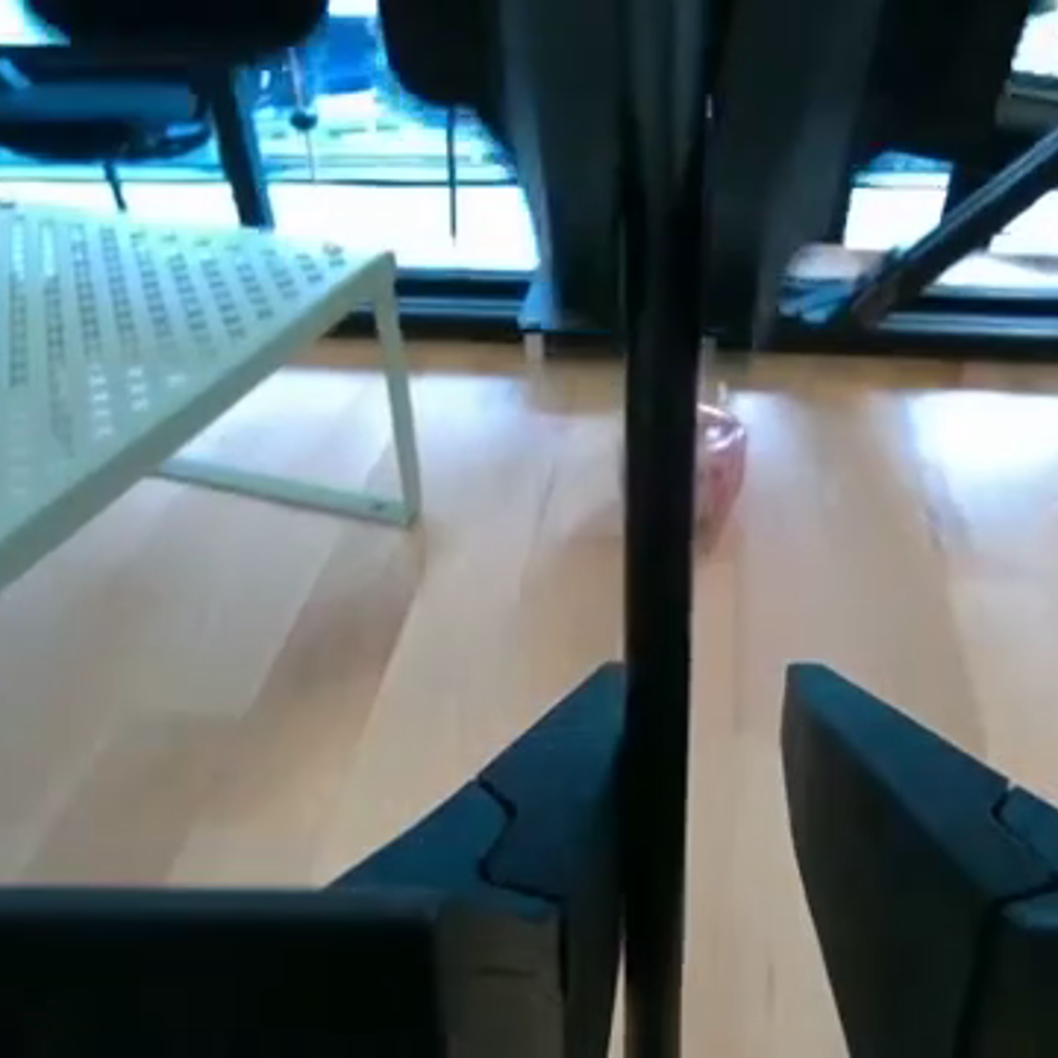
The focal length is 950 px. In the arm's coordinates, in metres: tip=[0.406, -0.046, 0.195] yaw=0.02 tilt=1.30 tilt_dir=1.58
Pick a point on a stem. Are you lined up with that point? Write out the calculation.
Stem: at (656, 442)
Spot straight below the gripper: (708, 704)
Offset right in the picture ~ -0.007 m
Offset up in the picture ~ -0.010 m (measured in the arm's xy plane; from this camera angle, the point appears above the landing spot)
Picture right, in the arm's axes = (cos(yaw), sin(yaw)) = (cos(0.02), sin(0.02)) = (1.000, 0.020)
Picture up, in the arm's axes = (-sin(yaw), cos(yaw)) = (-0.020, 1.000)
Move = offset right * picture right + offset up * picture up = -0.007 * (1.000, 0.020) + (-0.010) * (-0.020, 1.000) = (-0.007, -0.010) m
Target = tip + move = (0.406, -0.046) + (-0.007, -0.010) = (0.399, -0.056) m
Length of the move = sqrt((-0.007)**2 + (-0.010)**2) = 0.012 m
Lined up (within 0.02 m)? 0.012 < 0.02, so yes
